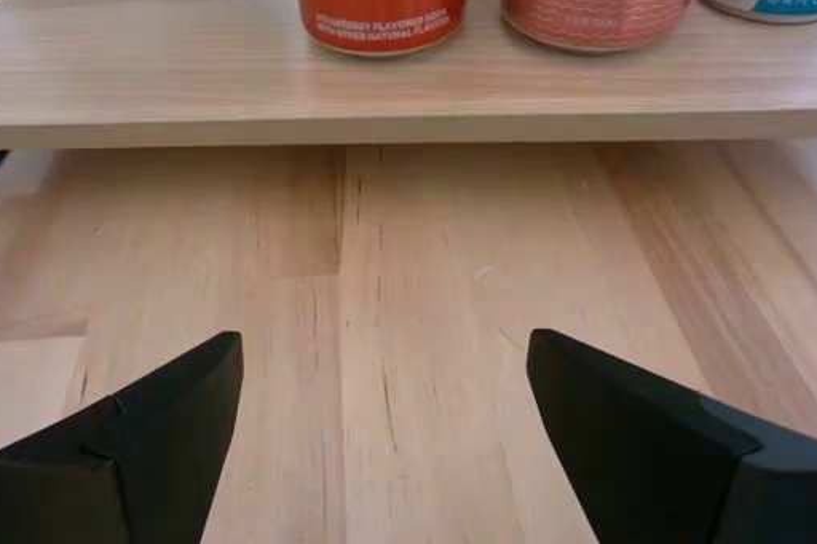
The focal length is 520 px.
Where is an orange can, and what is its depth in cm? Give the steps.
Position in the image: (382, 10)
Opposite edges: (300, 13), (463, 13)
Size in pixels = 463 - 300 = 163 px
Actual size ≈ 5.9 cm
Depth = focal length * actual size / size in pixels = 520 * 5.9 / 163 = 18.8 cm
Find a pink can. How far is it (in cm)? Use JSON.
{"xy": [600, 10], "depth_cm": 16.8}
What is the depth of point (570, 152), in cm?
21.9
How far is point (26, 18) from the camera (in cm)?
25.0
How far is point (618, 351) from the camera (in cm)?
16.1
